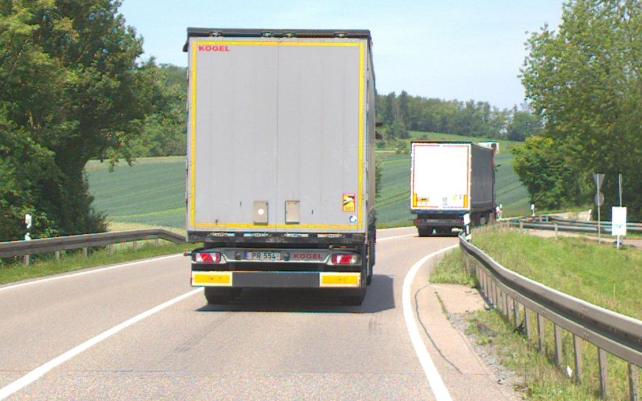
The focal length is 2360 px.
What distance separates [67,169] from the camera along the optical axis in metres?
67.0

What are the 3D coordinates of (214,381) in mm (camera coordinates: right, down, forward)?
(-909, 1542, 20150)

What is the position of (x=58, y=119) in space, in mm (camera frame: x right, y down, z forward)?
(-7689, -2354, 68957)

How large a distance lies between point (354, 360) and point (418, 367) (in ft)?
3.50

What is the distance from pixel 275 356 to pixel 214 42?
907cm

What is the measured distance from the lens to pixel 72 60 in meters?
64.9

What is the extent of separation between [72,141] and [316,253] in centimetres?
3695

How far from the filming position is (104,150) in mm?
70961

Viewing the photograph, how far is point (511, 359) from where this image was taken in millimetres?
23877

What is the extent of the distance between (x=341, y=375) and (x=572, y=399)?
344cm

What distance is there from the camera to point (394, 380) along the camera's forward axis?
20.7 m

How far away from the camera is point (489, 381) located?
20.6 m

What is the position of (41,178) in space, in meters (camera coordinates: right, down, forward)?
(-7.45, -0.58, 62.65)

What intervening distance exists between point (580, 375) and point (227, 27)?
12620 millimetres

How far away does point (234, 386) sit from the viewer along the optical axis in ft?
64.9

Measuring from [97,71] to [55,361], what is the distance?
149 ft

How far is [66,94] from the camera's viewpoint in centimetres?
6597

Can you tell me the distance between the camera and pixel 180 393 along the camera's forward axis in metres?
19.1
